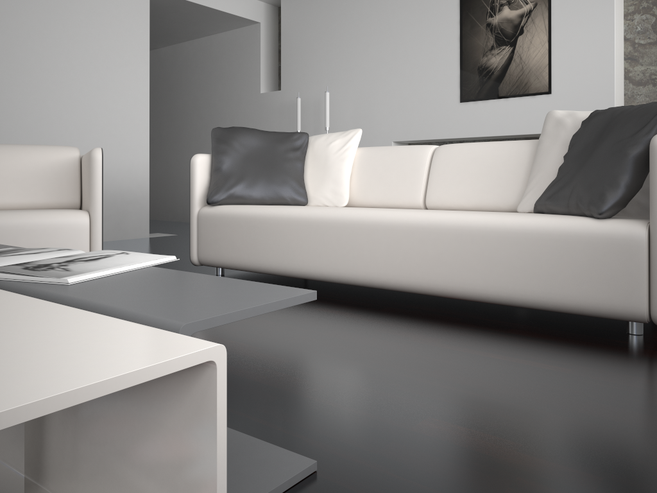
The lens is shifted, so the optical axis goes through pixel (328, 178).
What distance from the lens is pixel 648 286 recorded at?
70.0 inches

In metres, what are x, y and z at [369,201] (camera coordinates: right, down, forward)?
(0.22, 0.12, 3.03)

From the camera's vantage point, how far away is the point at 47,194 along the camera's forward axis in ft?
9.46

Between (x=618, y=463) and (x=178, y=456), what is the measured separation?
2.59 ft

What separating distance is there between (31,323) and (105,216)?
4312mm

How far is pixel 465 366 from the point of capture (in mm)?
1551

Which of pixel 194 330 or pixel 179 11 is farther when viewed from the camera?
pixel 179 11

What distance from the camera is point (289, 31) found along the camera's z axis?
5975mm

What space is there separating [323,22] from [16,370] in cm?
541

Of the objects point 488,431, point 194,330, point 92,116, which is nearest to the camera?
point 194,330

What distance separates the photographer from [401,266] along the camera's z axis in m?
2.27

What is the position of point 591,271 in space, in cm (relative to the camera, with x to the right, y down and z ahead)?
(86, 31, 185)

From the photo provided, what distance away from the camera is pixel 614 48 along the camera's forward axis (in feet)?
13.1

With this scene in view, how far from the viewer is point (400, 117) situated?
5101 mm

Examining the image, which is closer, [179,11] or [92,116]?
[92,116]

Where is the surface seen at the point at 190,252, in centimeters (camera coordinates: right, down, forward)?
(-74, 40, 304)

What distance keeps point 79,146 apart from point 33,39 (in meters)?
0.88

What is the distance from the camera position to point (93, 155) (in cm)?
247

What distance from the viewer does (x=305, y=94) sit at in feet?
19.1

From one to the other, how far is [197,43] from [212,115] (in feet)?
3.11

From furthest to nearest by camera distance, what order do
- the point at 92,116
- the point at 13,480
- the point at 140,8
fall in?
the point at 140,8 > the point at 92,116 > the point at 13,480

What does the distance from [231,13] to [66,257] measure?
500 centimetres
